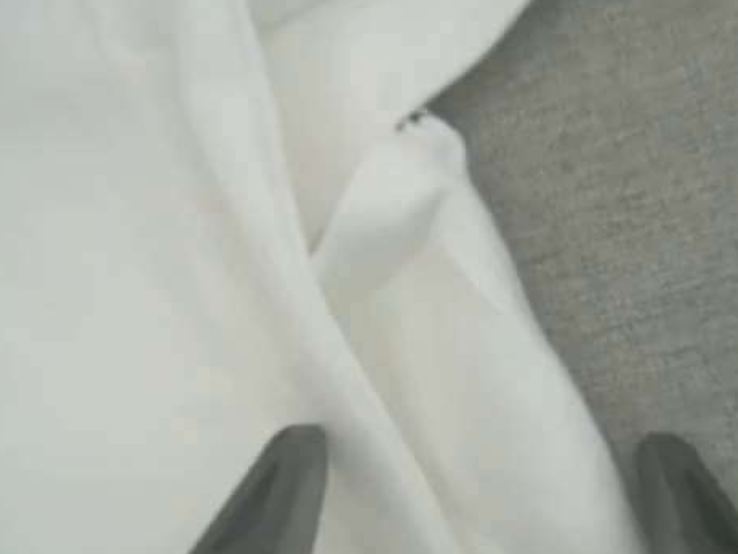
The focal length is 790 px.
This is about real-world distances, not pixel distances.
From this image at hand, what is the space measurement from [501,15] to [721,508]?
0.078 metres

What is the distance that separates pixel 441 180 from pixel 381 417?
35 mm

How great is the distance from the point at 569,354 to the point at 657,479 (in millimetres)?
25

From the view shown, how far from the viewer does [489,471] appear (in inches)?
4.20

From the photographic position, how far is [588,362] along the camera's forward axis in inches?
4.29

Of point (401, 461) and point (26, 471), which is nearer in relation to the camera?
point (401, 461)

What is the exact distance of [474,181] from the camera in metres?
0.124

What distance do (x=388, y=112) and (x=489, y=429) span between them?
52 mm

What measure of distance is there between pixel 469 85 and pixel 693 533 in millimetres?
78

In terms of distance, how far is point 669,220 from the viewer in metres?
0.107

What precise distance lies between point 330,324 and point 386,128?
0.032 m

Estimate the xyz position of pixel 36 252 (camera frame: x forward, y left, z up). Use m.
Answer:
(0.154, 0.061, 0.004)

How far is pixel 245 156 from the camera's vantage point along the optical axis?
126 millimetres

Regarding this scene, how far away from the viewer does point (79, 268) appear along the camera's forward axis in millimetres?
149

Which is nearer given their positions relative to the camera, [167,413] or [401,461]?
[401,461]

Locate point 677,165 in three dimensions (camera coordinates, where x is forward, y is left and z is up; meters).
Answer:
(0.109, -0.043, 0.015)

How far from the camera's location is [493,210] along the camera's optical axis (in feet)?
0.398

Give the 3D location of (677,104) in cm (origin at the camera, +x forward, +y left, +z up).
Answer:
(11.1, -4.4, 2.4)

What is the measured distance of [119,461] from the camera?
13.9 centimetres

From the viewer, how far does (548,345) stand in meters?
0.109

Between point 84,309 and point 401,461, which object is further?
point 84,309
